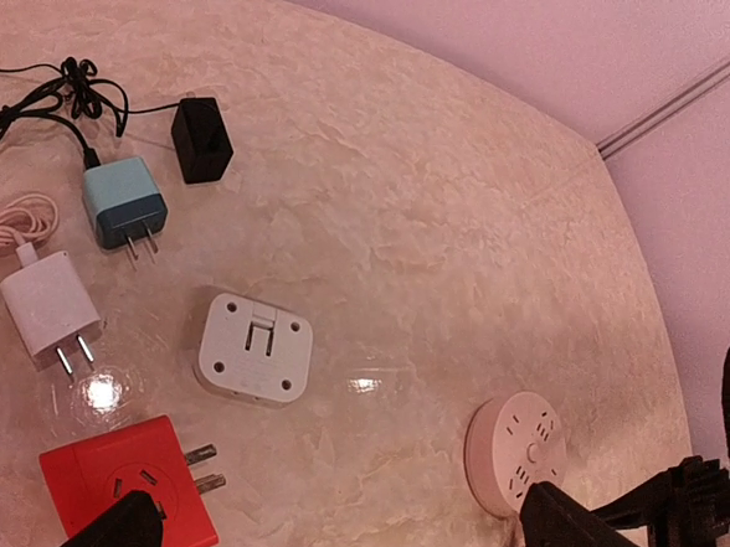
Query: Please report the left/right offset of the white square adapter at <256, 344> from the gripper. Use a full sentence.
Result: The off-center distance of the white square adapter at <256, 344> from the gripper centerline is 4.4 cm left.
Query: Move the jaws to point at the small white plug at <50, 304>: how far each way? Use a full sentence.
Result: The planar move that aligns the end effector with the small white plug at <50, 304> is 14.0 cm left and 0.3 cm up.
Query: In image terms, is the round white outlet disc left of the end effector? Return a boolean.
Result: False
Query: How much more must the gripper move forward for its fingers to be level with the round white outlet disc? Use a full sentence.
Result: Along the tool axis, the round white outlet disc sits beyond the tool tip by 15.2 cm.
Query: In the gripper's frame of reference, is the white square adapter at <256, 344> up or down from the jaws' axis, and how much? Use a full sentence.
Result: The up/down offset of the white square adapter at <256, 344> from the tool axis, in the tool frame, is 4.4 cm down.
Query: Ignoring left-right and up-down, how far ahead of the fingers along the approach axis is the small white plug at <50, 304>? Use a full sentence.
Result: Only counting the approach direction, the small white plug at <50, 304> is forward of the fingertip plane by 10.3 cm.
